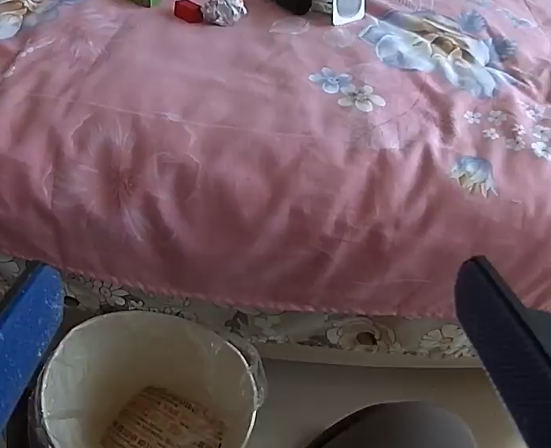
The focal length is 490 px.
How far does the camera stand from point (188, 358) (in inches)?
25.37

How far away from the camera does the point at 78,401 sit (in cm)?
59.8

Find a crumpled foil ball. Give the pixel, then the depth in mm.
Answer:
[224, 8], 554 mm

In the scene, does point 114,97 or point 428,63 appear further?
point 428,63

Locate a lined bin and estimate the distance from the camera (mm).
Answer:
[240, 374], 550 mm

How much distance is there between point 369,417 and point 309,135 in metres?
0.26

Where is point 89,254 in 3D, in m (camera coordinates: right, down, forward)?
(-0.187, 0.036, 0.472)

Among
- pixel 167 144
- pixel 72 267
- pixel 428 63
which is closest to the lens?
pixel 167 144

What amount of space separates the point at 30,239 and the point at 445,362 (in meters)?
0.53

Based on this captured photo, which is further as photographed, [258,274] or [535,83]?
[535,83]

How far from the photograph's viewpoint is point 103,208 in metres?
0.44

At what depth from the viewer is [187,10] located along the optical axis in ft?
1.88

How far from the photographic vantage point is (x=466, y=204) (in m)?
0.43

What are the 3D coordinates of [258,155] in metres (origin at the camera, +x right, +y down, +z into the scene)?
(-0.016, -0.061, 0.436)

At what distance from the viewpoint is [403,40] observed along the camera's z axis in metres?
0.58

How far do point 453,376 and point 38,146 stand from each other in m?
0.83

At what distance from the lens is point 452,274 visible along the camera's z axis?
0.46 m

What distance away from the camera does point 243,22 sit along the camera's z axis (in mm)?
579

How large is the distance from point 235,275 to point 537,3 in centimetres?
74.3
